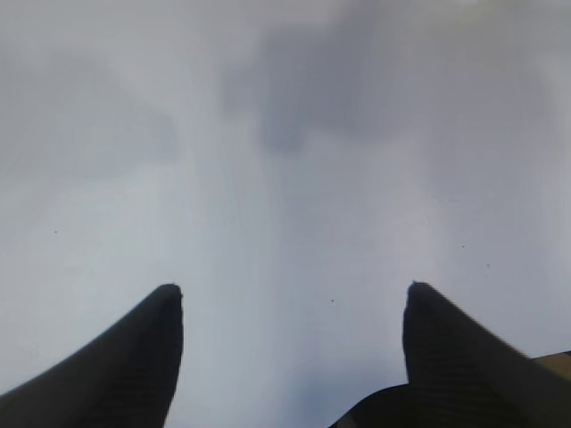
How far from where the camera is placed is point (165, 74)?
239 millimetres

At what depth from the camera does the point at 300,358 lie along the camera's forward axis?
0.888 feet

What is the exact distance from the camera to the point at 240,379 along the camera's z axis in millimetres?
266

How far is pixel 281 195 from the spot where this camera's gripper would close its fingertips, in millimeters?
142

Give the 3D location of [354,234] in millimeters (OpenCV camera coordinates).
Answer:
(42, 22, 268)

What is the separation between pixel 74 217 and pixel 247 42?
0.443 feet

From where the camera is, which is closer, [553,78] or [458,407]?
[458,407]

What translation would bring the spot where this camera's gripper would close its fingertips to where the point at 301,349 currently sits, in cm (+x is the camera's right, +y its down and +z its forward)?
(0.7, 6.0, 14.9)

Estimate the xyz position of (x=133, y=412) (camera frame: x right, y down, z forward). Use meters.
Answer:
(-0.030, 0.041, 0.086)

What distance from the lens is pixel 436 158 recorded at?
27.1cm

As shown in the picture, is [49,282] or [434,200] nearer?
[49,282]

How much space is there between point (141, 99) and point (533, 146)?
0.239 metres

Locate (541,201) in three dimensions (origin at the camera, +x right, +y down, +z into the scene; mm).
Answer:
(165, 2, 286)

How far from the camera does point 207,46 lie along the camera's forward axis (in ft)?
0.790

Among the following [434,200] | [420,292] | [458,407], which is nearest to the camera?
[458,407]

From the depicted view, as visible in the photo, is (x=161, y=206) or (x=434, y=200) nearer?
(x=161, y=206)

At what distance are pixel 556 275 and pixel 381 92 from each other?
171mm

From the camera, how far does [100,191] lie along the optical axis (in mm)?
242

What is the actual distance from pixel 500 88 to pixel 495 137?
30 millimetres

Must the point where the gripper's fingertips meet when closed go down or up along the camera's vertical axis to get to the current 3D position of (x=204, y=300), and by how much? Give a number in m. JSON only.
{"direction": "down", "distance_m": 0.028}

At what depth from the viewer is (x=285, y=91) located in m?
0.251

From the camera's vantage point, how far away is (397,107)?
263 mm

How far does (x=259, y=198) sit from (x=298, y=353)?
9.9 cm

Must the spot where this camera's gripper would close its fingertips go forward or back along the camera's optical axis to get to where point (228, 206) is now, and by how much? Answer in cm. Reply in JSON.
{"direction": "forward", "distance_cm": 13.3}

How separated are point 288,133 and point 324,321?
0.117 m

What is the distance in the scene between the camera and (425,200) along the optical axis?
0.273 metres

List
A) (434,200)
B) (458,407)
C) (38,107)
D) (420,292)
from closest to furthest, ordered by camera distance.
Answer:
(458,407) → (420,292) → (38,107) → (434,200)
